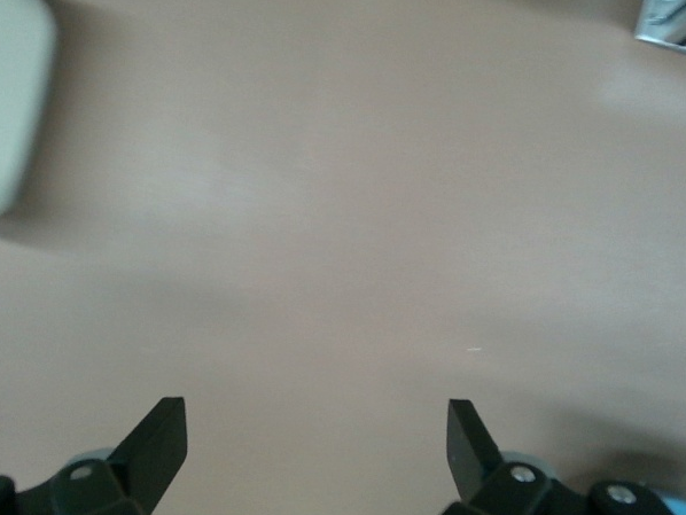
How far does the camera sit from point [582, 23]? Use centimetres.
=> Roughly 43.9 cm.
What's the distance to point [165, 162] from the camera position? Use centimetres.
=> Roughly 47.0 cm.
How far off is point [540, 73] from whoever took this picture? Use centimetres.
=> Roughly 44.3 cm.
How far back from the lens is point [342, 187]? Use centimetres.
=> Roughly 45.8 cm.
